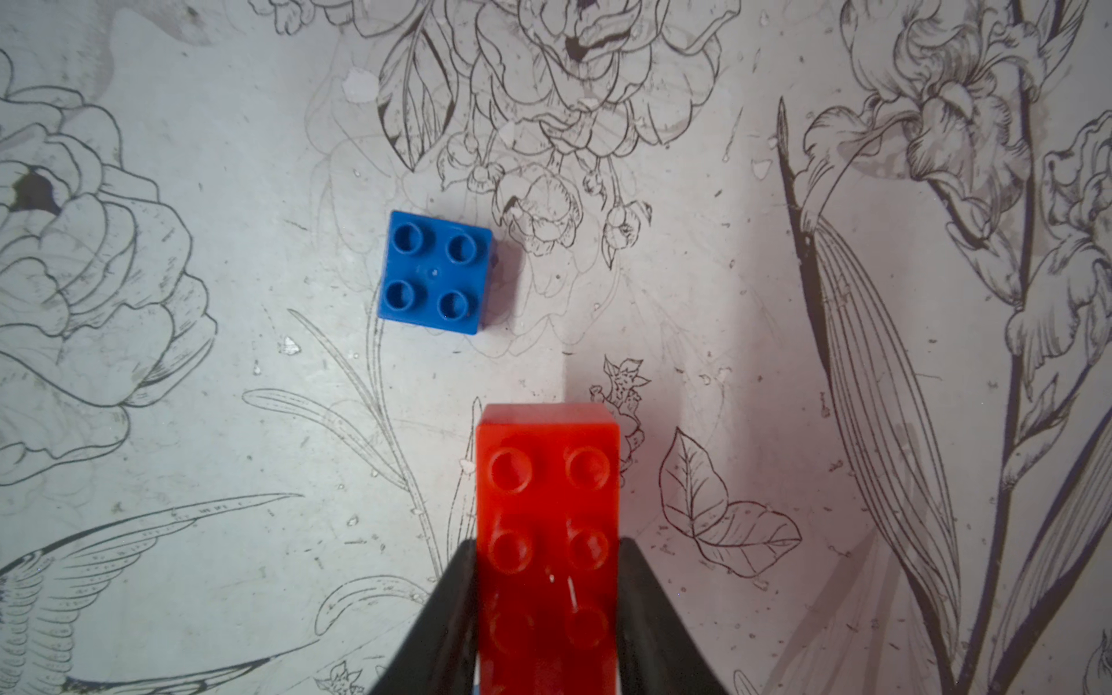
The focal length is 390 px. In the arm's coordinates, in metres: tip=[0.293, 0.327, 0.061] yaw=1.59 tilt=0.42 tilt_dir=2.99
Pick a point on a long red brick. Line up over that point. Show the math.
Long red brick: at (547, 518)
Where the gripper would land: (550, 562)
Offset right in the picture: about -0.002 m
Offset up in the picture: about 0.016 m
Picture right, in the arm's axes = (cos(yaw), sin(yaw)) = (cos(1.59), sin(1.59)) = (-0.019, 1.000)
Picture up, in the arm's axes = (-sin(yaw), cos(yaw)) = (-1.000, -0.019)
Move = offset right * picture right + offset up * picture up = -0.002 * (-0.019, 1.000) + 0.016 * (-1.000, -0.019) = (-0.016, -0.002) m
Goal = tip + move = (0.293, 0.327) + (-0.016, -0.002) = (0.277, 0.325) m
Distance to move = sqrt((-0.016)^2 + (-0.002)^2) = 0.016 m
Lined up to begin with (within 0.02 m)? 0.016 < 0.02, so yes
